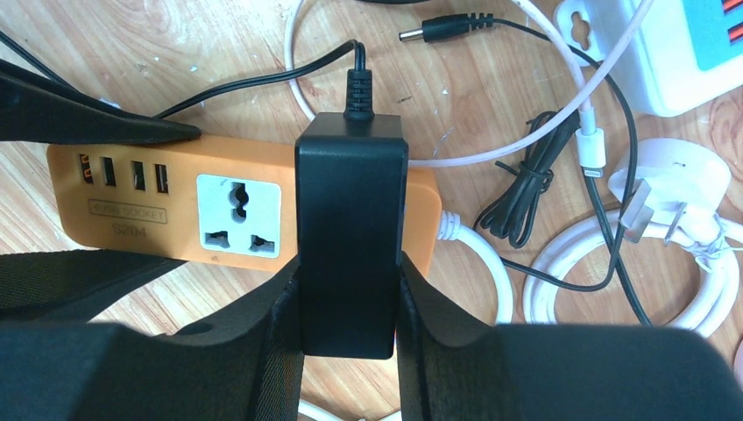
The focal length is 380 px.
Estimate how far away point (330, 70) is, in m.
0.159
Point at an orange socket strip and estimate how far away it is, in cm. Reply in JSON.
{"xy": [131, 235], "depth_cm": 15.9}
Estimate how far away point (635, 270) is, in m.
0.189
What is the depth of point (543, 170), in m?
0.157
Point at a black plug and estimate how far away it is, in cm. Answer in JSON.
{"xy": [350, 219], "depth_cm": 10.5}
